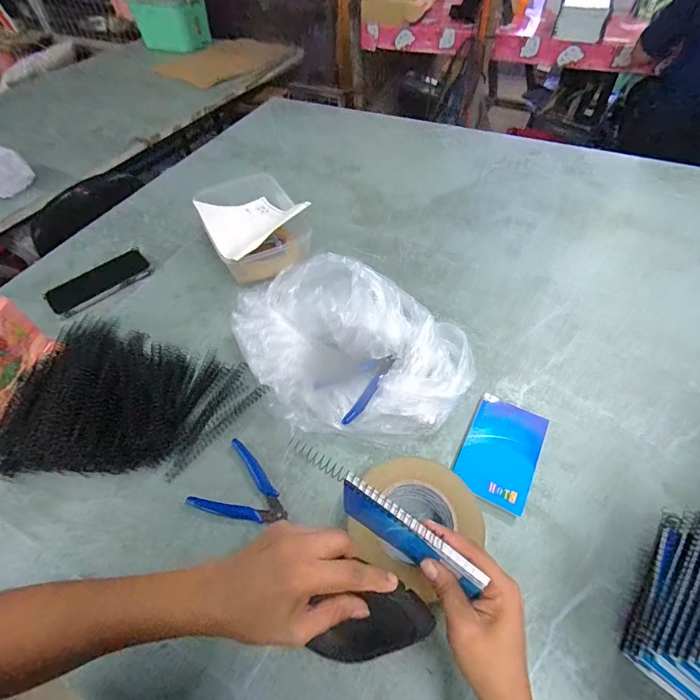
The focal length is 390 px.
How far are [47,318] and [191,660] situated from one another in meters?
0.563

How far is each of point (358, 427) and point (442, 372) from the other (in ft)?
0.401

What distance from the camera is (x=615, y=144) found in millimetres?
1541

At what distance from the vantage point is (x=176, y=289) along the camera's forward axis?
0.671m

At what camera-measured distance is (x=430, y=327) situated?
0.501 meters

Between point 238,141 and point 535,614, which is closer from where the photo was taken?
point 535,614

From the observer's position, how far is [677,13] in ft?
3.987

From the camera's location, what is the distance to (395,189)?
827 millimetres

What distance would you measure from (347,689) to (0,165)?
5.065 feet

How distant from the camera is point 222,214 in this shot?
0.724 meters

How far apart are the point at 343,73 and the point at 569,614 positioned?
236.2 centimetres

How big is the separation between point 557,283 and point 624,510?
36.3 cm

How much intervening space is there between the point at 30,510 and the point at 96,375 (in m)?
0.173

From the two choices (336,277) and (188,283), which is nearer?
(336,277)

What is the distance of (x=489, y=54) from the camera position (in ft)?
5.170

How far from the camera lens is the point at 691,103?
4.104 ft

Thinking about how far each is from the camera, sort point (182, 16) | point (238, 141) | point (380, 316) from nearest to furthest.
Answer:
point (380, 316) < point (238, 141) < point (182, 16)

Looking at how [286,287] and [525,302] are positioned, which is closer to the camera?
[286,287]

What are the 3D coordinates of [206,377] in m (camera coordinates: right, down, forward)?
(-0.202, 0.038, 0.541)

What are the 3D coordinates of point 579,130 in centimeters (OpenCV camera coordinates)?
(105.6, -101.4, 177.6)

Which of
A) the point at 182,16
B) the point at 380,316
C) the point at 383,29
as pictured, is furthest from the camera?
the point at 182,16

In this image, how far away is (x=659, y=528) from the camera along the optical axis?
1.292 feet

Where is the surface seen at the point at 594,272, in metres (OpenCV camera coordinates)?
(0.418, -0.133, 0.658)
